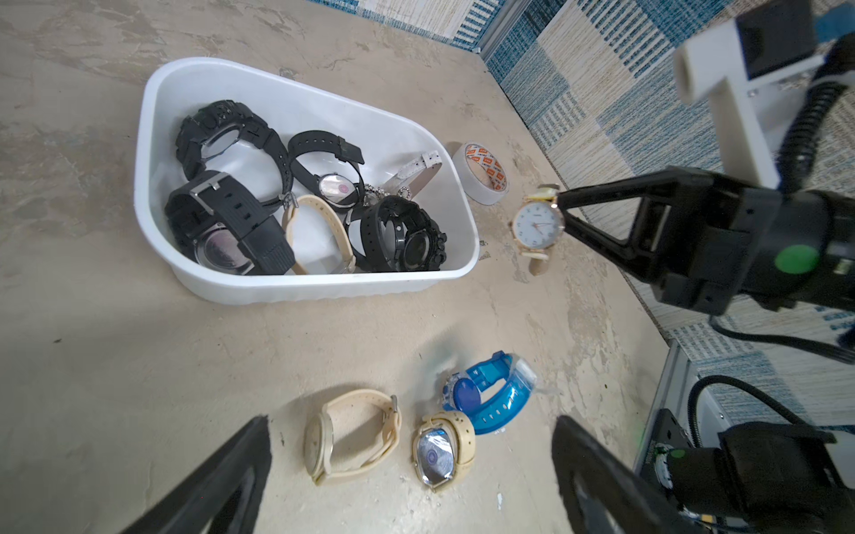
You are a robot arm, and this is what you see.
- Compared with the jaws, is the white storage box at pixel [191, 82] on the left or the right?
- left
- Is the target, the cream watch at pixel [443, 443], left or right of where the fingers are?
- right
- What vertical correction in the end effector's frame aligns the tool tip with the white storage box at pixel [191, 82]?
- 10 cm up
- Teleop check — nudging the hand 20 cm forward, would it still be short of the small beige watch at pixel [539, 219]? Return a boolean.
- false
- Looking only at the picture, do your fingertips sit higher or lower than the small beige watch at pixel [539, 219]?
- lower
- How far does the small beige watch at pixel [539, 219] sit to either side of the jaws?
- 8 cm right
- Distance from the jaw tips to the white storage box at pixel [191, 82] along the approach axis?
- 16 cm
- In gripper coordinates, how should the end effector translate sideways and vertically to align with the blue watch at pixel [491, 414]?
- 5 cm right / 10 cm down
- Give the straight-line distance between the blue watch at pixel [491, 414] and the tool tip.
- 14 cm
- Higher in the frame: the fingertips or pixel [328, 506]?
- the fingertips
